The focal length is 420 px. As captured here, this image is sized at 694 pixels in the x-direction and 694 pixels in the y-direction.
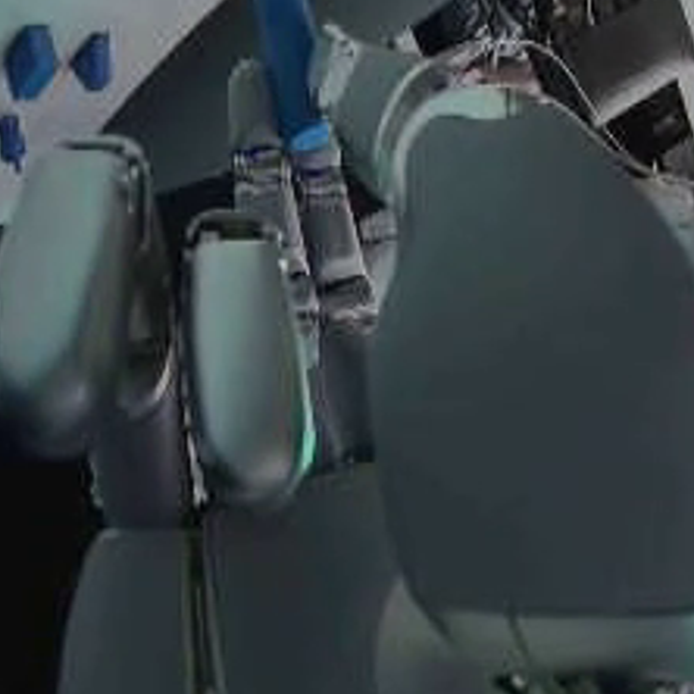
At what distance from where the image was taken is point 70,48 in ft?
0.511

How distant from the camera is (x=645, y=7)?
94.3 cm

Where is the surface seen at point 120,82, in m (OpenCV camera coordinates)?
(-0.148, -0.122, 0.224)

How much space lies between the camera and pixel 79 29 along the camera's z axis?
0.150m

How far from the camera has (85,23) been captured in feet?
0.491

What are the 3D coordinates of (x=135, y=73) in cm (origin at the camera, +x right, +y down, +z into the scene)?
(-14.0, -12.8, 22.6)

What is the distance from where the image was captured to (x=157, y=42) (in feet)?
0.690

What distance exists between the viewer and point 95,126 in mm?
256

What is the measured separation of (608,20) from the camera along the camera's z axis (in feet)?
3.329

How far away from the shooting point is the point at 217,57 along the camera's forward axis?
0.936 ft

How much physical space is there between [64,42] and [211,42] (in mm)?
129

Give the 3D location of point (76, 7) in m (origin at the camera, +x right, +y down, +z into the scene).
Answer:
(-0.122, -0.105, 0.136)

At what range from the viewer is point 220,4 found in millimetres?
215
